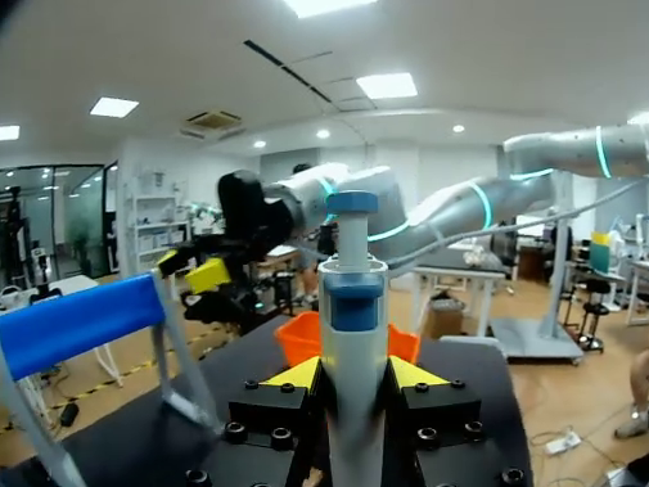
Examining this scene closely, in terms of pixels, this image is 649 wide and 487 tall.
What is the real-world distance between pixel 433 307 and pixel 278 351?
1772mm

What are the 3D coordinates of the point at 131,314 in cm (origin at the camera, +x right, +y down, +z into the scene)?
(-25.8, 8.8, 28.5)

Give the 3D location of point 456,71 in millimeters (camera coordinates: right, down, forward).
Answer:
(1312, -1828, 2177)

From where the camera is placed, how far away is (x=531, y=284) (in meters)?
3.576

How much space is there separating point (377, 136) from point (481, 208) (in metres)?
4.749

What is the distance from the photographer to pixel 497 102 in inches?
104.79

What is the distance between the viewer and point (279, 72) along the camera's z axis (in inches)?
97.72

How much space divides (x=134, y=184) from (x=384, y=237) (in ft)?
15.458

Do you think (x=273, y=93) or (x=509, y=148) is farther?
(x=273, y=93)

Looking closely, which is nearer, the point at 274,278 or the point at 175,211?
the point at 274,278

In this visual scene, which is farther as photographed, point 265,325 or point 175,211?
point 175,211

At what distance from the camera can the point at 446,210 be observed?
0.423 metres

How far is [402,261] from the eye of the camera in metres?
0.403

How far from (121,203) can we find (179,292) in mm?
1962

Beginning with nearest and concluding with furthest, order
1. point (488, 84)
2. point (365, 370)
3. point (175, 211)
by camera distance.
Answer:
point (365, 370) < point (488, 84) < point (175, 211)

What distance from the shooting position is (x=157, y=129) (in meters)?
3.595

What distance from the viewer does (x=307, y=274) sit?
303.3 cm

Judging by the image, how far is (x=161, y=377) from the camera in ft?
1.268

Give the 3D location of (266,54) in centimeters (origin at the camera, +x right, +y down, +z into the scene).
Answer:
(-58.6, -176.7, 206.9)

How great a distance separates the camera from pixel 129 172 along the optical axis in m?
3.529

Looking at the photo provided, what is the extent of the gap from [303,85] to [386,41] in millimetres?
1237

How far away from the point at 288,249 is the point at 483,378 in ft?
6.759

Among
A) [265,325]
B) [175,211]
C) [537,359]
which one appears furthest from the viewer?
[175,211]
